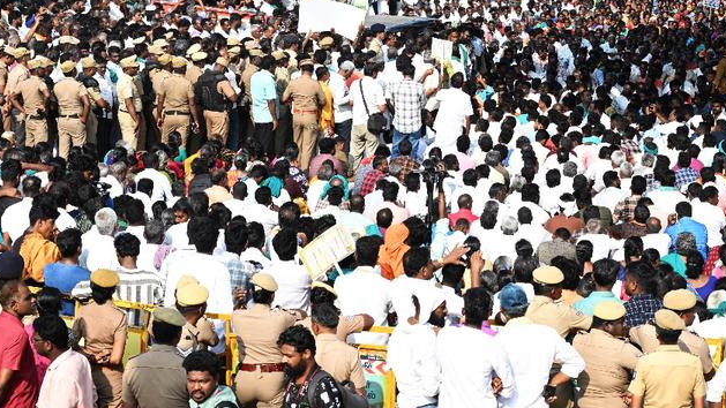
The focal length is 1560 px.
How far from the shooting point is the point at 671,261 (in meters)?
10.8

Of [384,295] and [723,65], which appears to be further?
[723,65]

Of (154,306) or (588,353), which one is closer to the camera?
(588,353)

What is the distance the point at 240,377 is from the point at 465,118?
8.52 meters

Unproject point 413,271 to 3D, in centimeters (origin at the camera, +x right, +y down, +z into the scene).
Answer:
(32, 42, 966)

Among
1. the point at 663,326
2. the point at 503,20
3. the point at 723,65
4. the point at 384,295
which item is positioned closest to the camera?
the point at 663,326

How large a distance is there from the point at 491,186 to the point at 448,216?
0.50m

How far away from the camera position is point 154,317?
26.8ft

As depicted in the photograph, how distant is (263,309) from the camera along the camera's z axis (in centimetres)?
866

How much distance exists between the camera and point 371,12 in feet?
102

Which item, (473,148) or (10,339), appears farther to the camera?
(473,148)

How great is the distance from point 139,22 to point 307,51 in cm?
362

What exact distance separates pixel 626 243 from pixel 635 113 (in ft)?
24.4

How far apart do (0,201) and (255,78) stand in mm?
5646

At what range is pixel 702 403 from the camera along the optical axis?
807cm

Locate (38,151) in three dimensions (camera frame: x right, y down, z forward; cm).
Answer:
(-279, -45, 1361)

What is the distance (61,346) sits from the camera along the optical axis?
8.28 metres

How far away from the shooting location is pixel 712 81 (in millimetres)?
20388

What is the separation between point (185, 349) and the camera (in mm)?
8793

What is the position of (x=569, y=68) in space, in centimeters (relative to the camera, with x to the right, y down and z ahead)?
(293, -192, 2191)

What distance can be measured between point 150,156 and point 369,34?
8.14 meters

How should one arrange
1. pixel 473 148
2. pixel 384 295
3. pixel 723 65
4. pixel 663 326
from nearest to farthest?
pixel 663 326 < pixel 384 295 < pixel 473 148 < pixel 723 65

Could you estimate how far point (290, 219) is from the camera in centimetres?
1109
